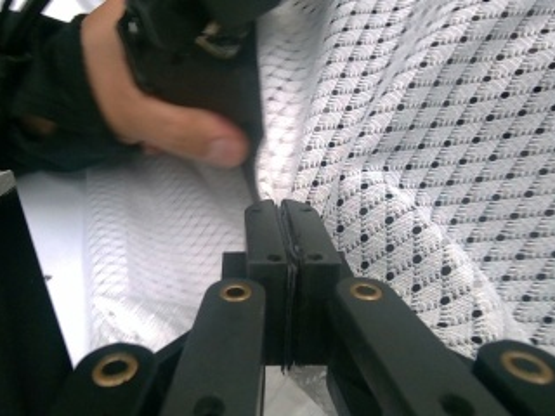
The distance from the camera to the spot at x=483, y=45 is 12.7 cm.
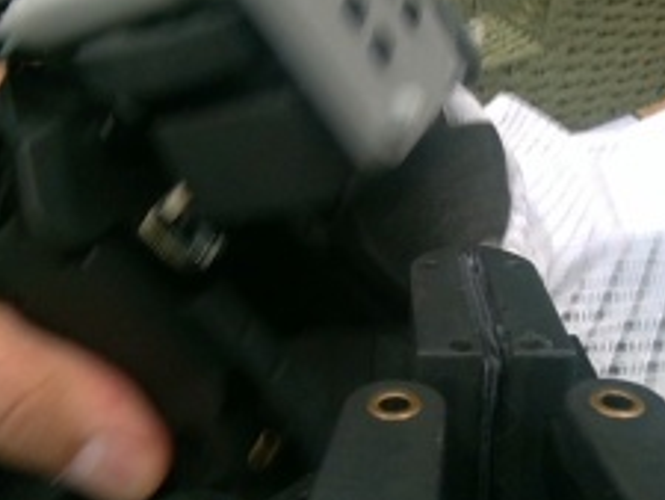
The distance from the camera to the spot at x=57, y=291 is 9.7 cm.
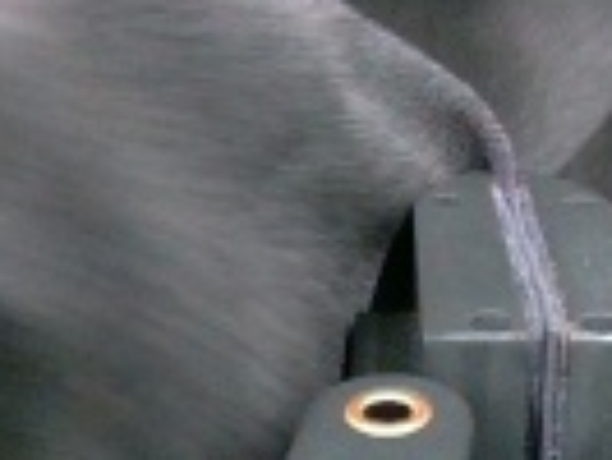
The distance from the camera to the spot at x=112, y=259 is 10.0 cm.
